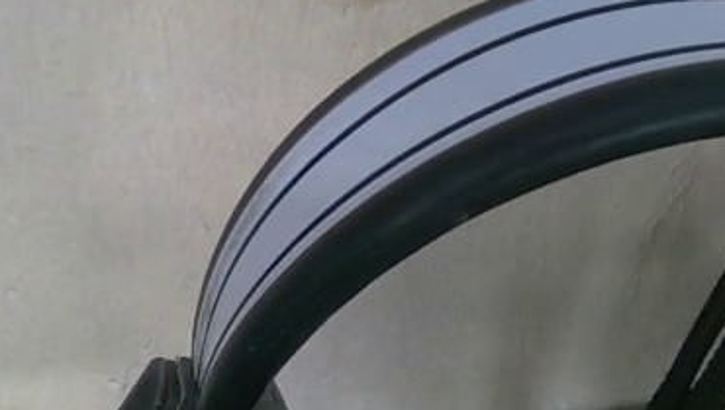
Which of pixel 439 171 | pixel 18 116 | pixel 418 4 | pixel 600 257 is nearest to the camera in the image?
pixel 439 171

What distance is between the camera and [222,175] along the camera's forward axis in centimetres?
19.1

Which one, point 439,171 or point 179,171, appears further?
point 179,171

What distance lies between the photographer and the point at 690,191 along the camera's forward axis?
226mm

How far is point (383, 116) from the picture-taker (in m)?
0.108

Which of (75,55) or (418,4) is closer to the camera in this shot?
(75,55)

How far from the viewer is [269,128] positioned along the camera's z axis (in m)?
0.193

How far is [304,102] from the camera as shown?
0.637 feet

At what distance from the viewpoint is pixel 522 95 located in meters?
0.098

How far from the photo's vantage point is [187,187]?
0.189 m

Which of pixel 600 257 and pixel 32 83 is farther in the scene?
pixel 600 257

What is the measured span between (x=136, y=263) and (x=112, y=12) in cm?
5.6

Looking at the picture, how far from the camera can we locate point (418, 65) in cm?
11.2

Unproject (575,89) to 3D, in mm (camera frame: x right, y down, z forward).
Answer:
(23, -13, 96)

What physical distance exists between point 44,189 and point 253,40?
0.057m

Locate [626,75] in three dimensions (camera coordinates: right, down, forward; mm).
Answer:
(28, -14, 96)

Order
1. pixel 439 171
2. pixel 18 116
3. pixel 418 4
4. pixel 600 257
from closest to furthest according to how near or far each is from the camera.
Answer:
pixel 439 171 → pixel 18 116 → pixel 418 4 → pixel 600 257

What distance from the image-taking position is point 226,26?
187 millimetres

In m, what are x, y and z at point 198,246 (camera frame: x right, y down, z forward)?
(-0.038, 0.009, 0.191)

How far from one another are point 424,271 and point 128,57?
0.282 feet

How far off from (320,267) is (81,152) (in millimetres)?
106

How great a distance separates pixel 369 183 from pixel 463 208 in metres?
0.013
